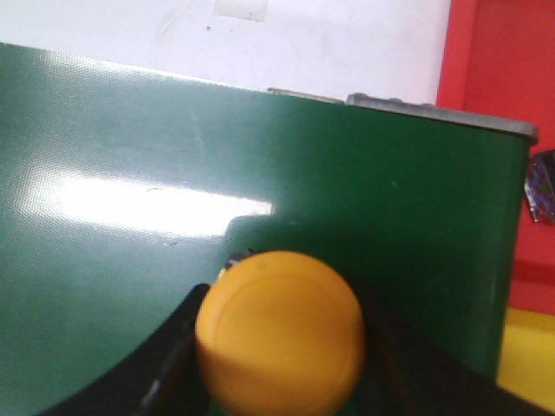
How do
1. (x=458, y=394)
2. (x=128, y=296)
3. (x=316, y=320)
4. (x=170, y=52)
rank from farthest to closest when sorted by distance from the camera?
(x=170, y=52) → (x=128, y=296) → (x=316, y=320) → (x=458, y=394)

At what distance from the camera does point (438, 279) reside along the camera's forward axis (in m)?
0.169

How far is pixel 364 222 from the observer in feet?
0.567

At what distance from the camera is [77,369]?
0.167 metres

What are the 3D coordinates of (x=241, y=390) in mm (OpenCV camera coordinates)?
(-8, 38, 84)

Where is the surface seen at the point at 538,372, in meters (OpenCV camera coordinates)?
(0.139, 0.093, 0.230)

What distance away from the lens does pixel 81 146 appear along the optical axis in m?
0.177

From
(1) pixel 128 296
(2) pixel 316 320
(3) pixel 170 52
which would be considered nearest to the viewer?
(2) pixel 316 320

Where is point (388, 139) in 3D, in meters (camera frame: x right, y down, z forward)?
(0.045, -0.025, 0.177)

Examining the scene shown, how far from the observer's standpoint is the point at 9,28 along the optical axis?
0.831 feet

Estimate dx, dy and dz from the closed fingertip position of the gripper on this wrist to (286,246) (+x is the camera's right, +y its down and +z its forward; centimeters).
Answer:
(0.2, -1.2, 5.5)

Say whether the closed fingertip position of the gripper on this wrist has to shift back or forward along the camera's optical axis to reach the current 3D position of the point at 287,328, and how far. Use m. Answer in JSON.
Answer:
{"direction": "back", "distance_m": 0.030}

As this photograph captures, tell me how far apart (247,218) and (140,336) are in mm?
62

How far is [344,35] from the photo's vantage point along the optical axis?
257 mm

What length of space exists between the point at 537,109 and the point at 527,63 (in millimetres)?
29

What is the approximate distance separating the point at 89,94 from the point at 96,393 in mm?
143

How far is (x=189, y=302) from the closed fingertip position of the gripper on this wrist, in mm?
28

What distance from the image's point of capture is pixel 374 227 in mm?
172

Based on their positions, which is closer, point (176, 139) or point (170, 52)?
point (176, 139)

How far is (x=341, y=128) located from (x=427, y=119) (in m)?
0.036

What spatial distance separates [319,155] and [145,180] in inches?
2.86

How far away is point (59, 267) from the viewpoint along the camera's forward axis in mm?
172

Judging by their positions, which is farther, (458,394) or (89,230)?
(89,230)

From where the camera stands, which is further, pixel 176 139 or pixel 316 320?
pixel 176 139

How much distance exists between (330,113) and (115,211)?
9.8 centimetres

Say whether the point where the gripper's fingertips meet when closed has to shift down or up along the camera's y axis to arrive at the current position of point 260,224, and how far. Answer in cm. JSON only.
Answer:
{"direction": "up", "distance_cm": 2.1}

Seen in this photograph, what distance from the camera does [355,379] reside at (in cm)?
8.7
